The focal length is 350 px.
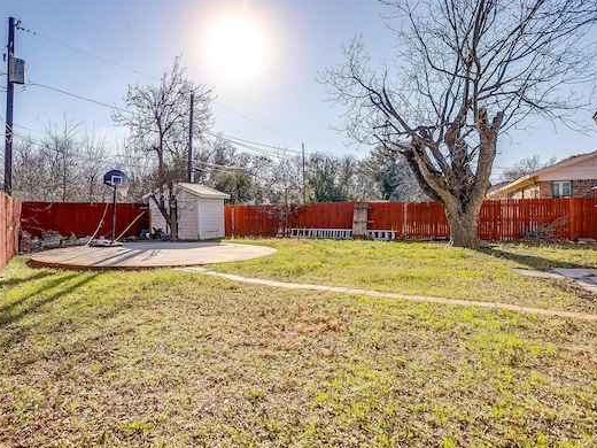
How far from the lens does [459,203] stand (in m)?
10.9

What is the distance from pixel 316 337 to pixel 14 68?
1182 cm

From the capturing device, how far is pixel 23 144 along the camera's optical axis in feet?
61.2

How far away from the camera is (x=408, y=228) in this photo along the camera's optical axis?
48.3 feet

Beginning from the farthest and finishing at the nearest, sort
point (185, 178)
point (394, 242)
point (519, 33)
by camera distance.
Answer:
point (185, 178), point (394, 242), point (519, 33)

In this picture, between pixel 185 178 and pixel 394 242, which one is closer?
pixel 394 242

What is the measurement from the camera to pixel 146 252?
9.66 m

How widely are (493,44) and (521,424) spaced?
1033 cm

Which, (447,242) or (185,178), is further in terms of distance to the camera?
(185,178)

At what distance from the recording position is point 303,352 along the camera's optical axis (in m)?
2.98

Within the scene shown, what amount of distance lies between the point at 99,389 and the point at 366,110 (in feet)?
35.6

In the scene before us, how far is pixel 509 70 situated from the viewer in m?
9.76

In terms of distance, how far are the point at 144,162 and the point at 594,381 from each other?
872 inches

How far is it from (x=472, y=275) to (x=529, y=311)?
7.70 feet

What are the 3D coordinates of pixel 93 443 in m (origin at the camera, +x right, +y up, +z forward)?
(-1.05, -1.13, 1.77)

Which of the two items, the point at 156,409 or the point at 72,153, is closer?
the point at 156,409

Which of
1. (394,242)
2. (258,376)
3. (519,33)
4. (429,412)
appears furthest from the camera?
(394,242)

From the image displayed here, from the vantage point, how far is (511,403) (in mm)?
2175

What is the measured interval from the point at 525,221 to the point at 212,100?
13.9 m

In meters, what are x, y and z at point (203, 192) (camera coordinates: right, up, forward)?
(-4.16, 1.39, 15.15)

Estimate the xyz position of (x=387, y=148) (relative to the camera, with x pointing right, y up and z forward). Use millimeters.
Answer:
(2702, 2310, 10890)

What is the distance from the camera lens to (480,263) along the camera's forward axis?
25.3ft

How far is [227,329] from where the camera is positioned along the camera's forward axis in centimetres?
355
